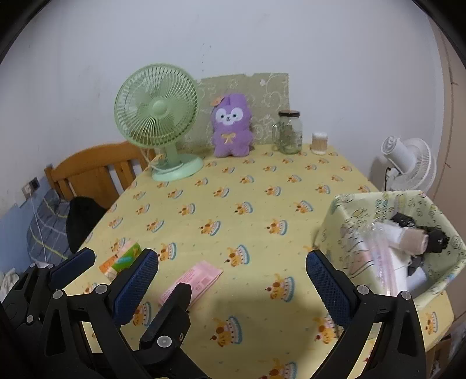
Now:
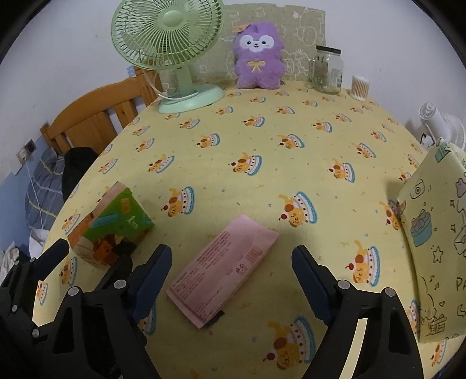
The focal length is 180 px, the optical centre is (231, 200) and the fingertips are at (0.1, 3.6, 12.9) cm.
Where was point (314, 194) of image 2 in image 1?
[251, 246]
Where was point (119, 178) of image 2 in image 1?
[126, 233]
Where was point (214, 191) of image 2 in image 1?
[188, 245]
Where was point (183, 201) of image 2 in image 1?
[169, 251]
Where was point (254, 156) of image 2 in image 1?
[215, 222]
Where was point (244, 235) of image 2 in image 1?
[202, 271]
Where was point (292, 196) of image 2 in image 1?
[235, 247]
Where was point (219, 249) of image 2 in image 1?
[187, 277]
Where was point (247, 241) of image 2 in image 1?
[203, 274]
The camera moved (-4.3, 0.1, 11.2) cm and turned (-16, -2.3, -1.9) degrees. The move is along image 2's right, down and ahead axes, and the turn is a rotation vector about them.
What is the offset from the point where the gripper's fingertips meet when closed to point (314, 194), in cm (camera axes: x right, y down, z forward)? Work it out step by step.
Same point in image 1: (251, 246)
Lens distortion: too large to triangulate
Estimated depth ≈ 16.6 cm
Right of the camera ≈ 8.3 cm
Down from the camera ≈ -0.5 cm
From the fingertips = (right, down, depth) - fingertips = (8.3, -0.5, 16.6) - (0.1, 3.6, 12.9) = (8.2, -4.1, 3.7) cm
Between the fingers? no
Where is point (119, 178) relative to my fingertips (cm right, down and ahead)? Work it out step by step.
Same point in image 1: (126, 233)
Lens distortion: too large to triangulate
Estimated depth ≈ 22.4 cm
Right of the camera ≈ -16.2 cm
Down from the camera ≈ -3.2 cm
From the fingertips = (right, down, depth) - fingertips = (-16.2, -3.2, 22.4) - (0.1, 3.6, 12.9) = (-16.3, -6.8, 9.5) cm
Between the fingers? no
